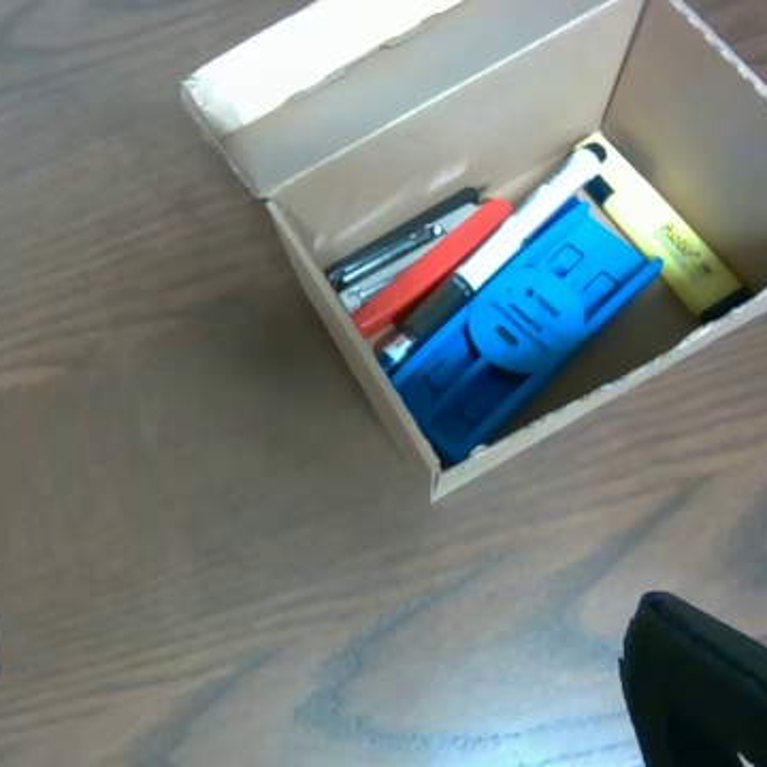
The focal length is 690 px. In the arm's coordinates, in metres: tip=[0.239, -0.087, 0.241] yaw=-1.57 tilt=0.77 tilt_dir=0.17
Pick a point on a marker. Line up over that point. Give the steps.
Marker: at (448, 299)
Going straight down, the gripper lands at: (378, 610)
Offset right in the image ~ 0.040 m
Offset up in the image ~ 0.151 m
Image right, in the arm's axes = (cos(yaw), sin(yaw)) = (cos(-1.57), sin(-1.57)) = (0.001, -1.000)
Image up, in the arm's axes = (-sin(yaw), cos(yaw)) = (1.000, 0.001)
Move = offset right * image right + offset up * image up = 0.040 * (0.001, -1.000) + 0.151 * (1.000, 0.001) = (0.151, -0.040) m
Target = tip + move = (0.239, -0.087) + (0.151, -0.040) = (0.390, -0.127) m
Distance to move = sqrt(0.151**2 + (-0.040)**2) = 0.156 m
Lined up already (within 0.02 m)? 0.156 >= 0.02, so no
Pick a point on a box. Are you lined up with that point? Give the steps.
Box: at (390, 103)
Going straight down, the gripper lands at: (378, 610)
Offset right in the image ~ 0.015 m
Offset up in the image ~ 0.202 m
Image right, in the arm's axes = (cos(yaw), sin(yaw)) = (cos(-1.57), sin(-1.57)) = (0.001, -1.000)
Image up, in the arm's axes = (-sin(yaw), cos(yaw)) = (1.000, 0.001)
Move = offset right * image right + offset up * image up = 0.015 * (0.001, -1.000) + 0.202 * (1.000, 0.001) = (0.202, -0.015) m
Target = tip + move = (0.239, -0.087) + (0.202, -0.015) = (0.441, -0.102) m
Distance to move = sqrt(0.202**2 + (-0.015)**2) = 0.203 m
Lined up (within 0.02 m)? 0.203 >= 0.02, so no
